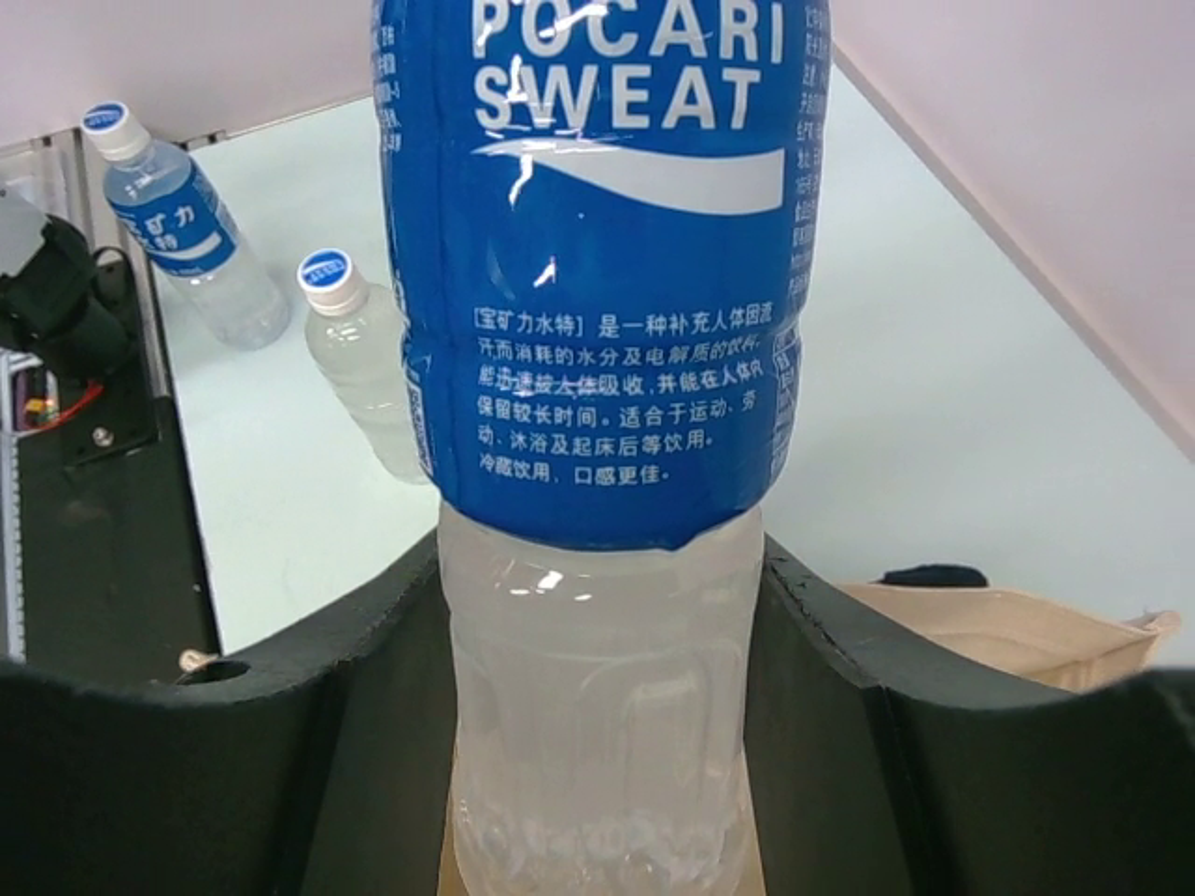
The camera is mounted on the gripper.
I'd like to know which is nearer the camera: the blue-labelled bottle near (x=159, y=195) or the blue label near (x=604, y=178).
The blue label is in front.

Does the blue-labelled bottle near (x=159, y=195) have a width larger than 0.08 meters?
No.

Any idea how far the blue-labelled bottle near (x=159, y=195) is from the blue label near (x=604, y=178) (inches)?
Around 20.3 inches.

